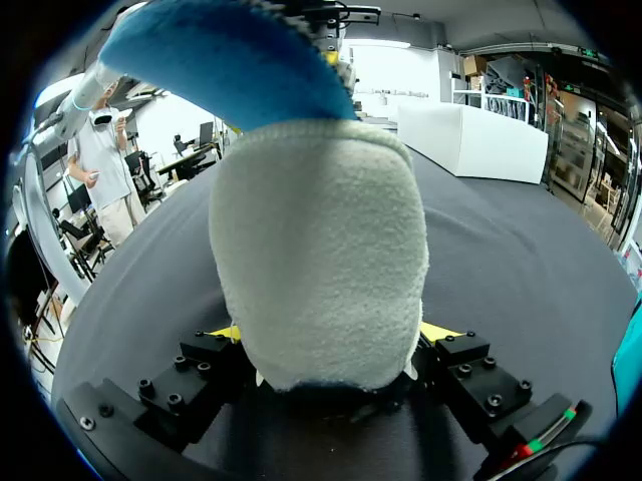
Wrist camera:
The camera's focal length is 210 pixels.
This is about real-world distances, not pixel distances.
> Give an estimate of the distance between the spot at <486, 325> and the spot at <463, 167>.
Approximately 325 mm.
> Could you figure out which of the spot at <402, 99> and the spot at <486, 325> is farther away?
The spot at <402, 99>.
> The spot at <463, 167> is how far from the camera?
Approximately 326 mm.
> Which is the closer of the two, the spot at <501, 206> or the spot at <484, 266>?
The spot at <484, 266>.
> Give me the range from the camera to the spot at <368, 377>.
Approximately 63 mm.
